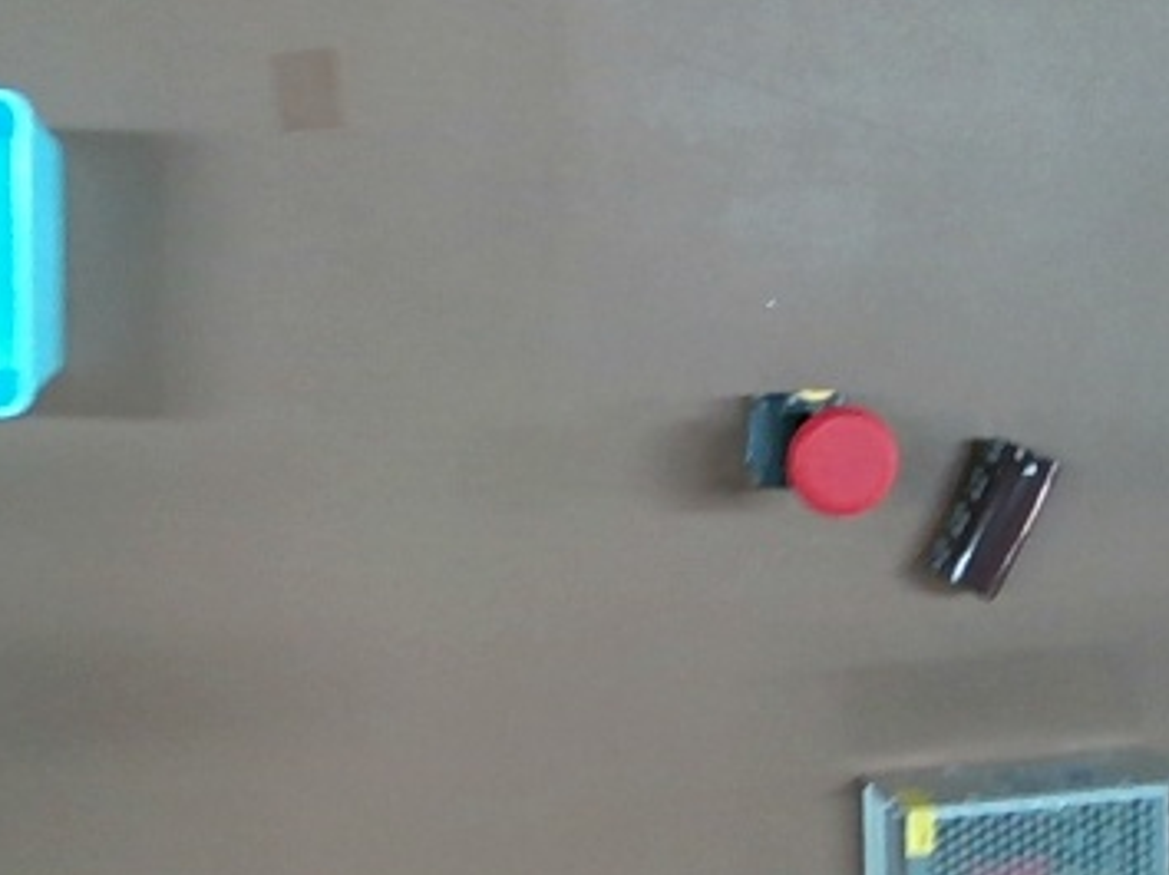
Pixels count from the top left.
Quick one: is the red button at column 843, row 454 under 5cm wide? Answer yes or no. yes
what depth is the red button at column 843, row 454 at 17.5in
